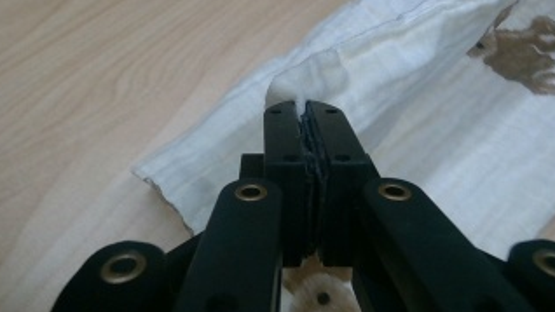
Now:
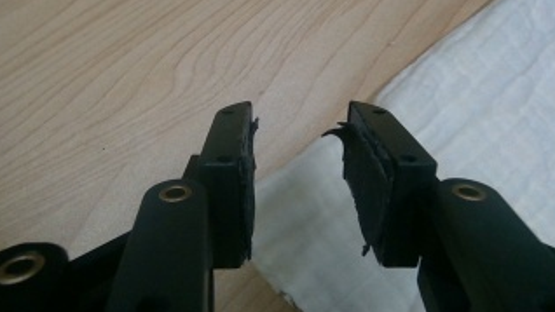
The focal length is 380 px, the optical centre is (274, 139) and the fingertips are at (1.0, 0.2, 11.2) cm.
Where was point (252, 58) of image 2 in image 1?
[178, 72]
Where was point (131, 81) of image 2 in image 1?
[79, 93]
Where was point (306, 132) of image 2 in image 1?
[213, 124]
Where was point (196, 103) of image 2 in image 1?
[132, 108]
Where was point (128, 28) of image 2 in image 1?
[77, 51]
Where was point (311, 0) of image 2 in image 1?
[229, 25]
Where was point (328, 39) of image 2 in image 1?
[241, 55]
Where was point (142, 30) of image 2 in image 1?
[89, 52]
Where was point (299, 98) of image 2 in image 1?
[214, 102]
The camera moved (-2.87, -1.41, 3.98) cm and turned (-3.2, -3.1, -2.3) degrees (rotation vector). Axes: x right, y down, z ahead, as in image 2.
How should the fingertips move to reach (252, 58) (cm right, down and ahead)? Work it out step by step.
In image 1: (178, 72)
Lens distortion: small
Corrected for the turn = (178, 72) rotated by (3.2, 3.1, 2.3) degrees = (202, 47)
Parallax in x = 202 − 252 = -50 px
Pixels from centre = 202 − 274 = -72 px
Depth = (focal length × move right − pixels from centre × move ahead) ÷ parallax = (380 × (-2.87) − (-72) × 3.98) ÷ (-50) = (-1090.6 − (-286.56)) ÷ (-50) = -804.04 ÷ (-50) = 16.1 cm
Right of the camera = (x − centre x) × depth ÷ focal length = (252 − 274) × 16.1 ÷ 380 = -0.9 cm
Down from the camera = (y − centre y) × depth ÷ focal length = (58 − 139) × 16.1 ÷ 380 = -3.4 cm
Offset = (right, down, depth) − fingertips = (-0.9, -3.4, 16.1) − (1.0, 0.2, 11.2) = (-1.9, -3.6, 4.9) cm
Between the fingers? no
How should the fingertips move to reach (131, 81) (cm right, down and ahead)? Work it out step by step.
In image 1: (79, 93)
Lens distortion: small
Corrected for the turn = (79, 93) rotated by (3.2, 3.1, 2.3) degrees = (105, 65)
Parallax in x = 105 − 131 = -26 px
Pixels from centre = 105 − 274 = -169 px
Depth = (focal length × move right − pixels from centre × move ahead) ÷ parallax = (380 × (-2.87) − (-169) × 3.98) ÷ (-26) = (-1090.6 − (-672.62)) ÷ (-26) = -417.98 ÷ (-26) = 16.1 cm
Right of the camera = (x − centre x) × depth ÷ focal length = (131 − 274) × 16.1 ÷ 380 = -6.1 cm
Down from the camera = (y − centre y) × depth ÷ focal length = (81 − 139) × 16.1 ÷ 380 = -2.5 cm
Offset = (right, down, depth) − fingertips = (-6.1, -2.5, 16.1) − (1.0, 0.2, 11.2) = (-7.1, -2.7, 4.9) cm
Between the fingers? no
